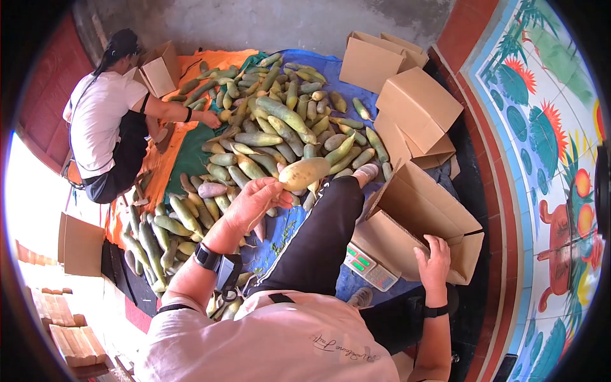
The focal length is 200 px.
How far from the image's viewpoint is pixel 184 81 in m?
1.185

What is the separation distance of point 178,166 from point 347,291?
3.457 feet

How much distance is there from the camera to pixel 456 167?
2.943 ft

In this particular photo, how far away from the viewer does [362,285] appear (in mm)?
766

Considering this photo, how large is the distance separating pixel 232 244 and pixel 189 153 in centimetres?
88.1

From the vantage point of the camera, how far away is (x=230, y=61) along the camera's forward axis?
1206 mm

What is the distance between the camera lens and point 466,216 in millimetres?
439

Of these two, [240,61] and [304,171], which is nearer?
[304,171]

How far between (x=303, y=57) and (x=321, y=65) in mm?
208

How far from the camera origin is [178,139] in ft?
3.129

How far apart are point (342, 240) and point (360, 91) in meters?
1.092

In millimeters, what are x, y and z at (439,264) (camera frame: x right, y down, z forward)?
(282, 162, 339)

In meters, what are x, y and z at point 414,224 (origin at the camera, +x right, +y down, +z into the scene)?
(0.396, 0.129, 0.663)

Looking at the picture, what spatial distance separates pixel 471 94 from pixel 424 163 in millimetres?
525

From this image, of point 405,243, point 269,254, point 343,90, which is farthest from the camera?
point 343,90

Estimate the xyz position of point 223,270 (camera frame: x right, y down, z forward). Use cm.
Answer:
(-14.0, 13.0, 27.6)

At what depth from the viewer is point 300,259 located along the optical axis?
42.8cm

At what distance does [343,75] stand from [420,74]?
20.82 inches

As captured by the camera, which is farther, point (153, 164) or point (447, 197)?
point (153, 164)

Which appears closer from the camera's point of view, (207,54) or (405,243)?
(405,243)

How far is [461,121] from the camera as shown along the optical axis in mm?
819

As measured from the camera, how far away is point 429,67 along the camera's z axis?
109.6cm

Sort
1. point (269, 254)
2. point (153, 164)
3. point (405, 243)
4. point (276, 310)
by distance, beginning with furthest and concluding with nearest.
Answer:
point (153, 164) > point (269, 254) > point (405, 243) > point (276, 310)
